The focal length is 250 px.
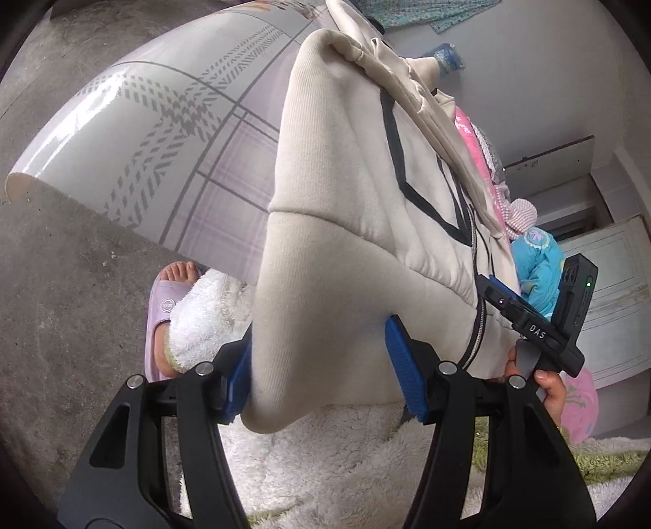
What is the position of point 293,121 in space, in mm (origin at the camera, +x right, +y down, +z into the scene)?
(-13, -53, 84)

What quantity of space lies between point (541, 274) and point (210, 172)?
0.901 m

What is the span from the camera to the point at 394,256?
0.375 ft

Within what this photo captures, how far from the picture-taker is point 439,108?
34.0cm

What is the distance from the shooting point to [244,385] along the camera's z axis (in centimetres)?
7.5

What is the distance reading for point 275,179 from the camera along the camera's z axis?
8.2cm

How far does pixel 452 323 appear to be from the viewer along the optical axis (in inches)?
6.68

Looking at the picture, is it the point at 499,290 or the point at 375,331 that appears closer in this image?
the point at 375,331

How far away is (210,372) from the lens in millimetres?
69

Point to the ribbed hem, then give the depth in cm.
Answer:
(325,325), 8.9 cm

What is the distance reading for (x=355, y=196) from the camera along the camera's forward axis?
94 millimetres

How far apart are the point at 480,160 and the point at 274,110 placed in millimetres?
814

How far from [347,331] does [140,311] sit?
483 mm

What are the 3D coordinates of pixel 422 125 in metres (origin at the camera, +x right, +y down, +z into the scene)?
(0.108, -0.153, 0.241)

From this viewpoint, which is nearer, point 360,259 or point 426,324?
point 360,259

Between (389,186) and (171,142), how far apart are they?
0.367 ft

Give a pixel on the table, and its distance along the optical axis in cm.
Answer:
[134,134], 5.2 cm

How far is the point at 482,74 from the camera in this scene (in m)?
1.390
